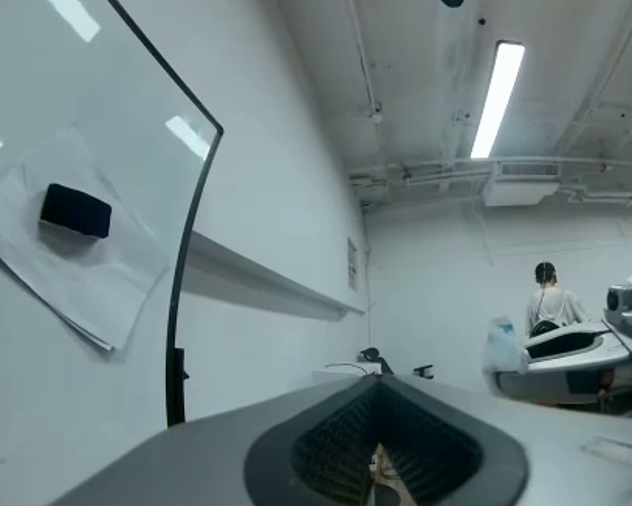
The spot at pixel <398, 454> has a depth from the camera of 7.2 cm.
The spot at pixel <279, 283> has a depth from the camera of 149.4 cm.
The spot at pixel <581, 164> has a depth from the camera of 200.2 cm.
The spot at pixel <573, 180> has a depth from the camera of 218.0 cm.
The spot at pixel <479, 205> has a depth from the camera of 317.9 cm.
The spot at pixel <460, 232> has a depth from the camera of 317.7 cm.
